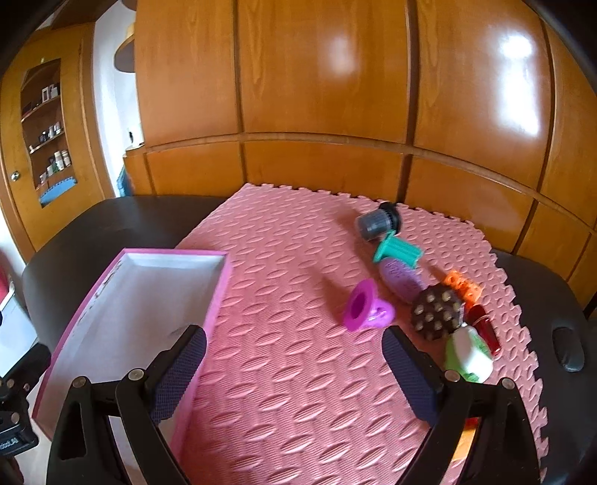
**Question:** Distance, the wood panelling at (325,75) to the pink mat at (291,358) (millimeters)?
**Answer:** approx. 489 millimeters

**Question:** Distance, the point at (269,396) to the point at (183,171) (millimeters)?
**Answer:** approx. 642 millimeters

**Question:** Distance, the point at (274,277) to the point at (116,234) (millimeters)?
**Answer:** approx. 480 millimeters

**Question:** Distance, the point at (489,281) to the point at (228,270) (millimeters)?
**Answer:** approx. 407 millimeters

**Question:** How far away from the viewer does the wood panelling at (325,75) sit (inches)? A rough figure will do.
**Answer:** approx. 14 inches

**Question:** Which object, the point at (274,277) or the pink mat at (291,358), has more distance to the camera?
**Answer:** the point at (274,277)

